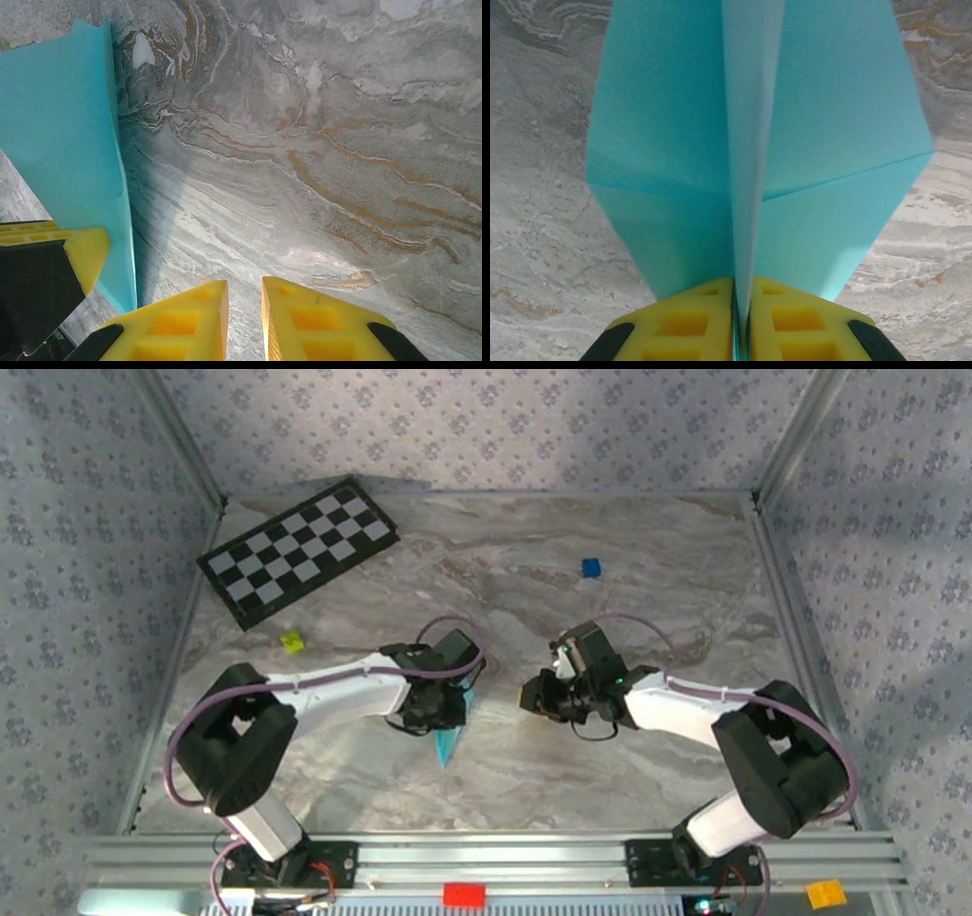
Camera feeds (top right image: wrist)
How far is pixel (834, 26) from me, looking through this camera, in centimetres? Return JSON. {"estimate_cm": 7.9}
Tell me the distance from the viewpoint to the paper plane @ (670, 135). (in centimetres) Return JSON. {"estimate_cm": 8.7}
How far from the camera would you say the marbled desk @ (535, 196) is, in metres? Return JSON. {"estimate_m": 0.096}
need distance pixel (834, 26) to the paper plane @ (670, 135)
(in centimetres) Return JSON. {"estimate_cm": 5.4}
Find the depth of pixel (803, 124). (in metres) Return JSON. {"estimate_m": 0.085}
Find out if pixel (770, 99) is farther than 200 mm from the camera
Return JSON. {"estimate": false}
